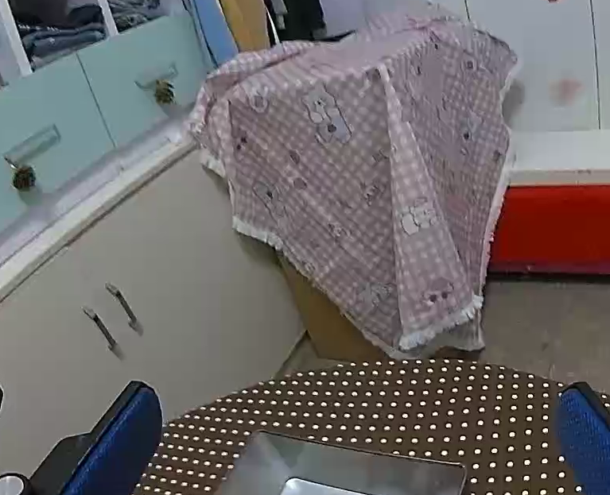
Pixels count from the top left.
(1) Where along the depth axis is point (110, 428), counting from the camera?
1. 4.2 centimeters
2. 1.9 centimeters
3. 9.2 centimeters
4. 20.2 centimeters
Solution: 3
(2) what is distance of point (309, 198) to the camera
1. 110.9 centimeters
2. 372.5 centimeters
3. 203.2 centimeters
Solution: 1
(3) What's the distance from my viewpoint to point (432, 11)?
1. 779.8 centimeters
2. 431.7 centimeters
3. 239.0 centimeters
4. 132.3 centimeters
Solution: 4
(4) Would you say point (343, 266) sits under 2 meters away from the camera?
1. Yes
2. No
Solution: 1
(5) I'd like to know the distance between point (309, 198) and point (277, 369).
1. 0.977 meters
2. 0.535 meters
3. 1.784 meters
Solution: 2
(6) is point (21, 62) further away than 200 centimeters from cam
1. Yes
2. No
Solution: 2
